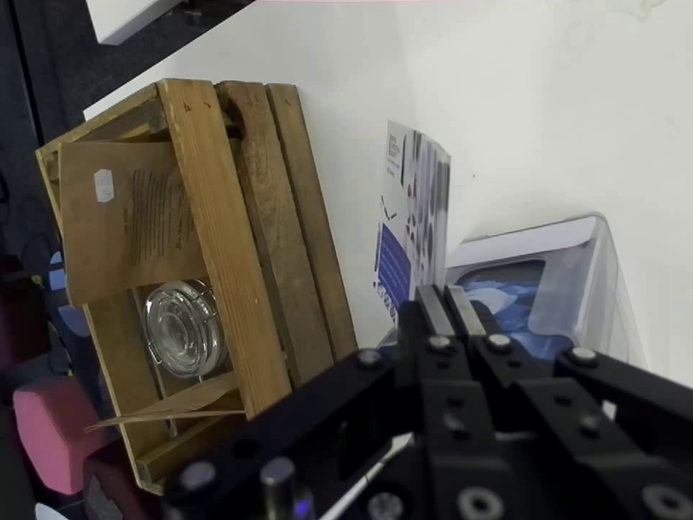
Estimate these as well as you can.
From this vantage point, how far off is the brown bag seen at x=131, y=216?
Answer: Approx. 37.6 cm
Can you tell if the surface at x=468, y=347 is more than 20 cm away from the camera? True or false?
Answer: False
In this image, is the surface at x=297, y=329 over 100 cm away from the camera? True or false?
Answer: False
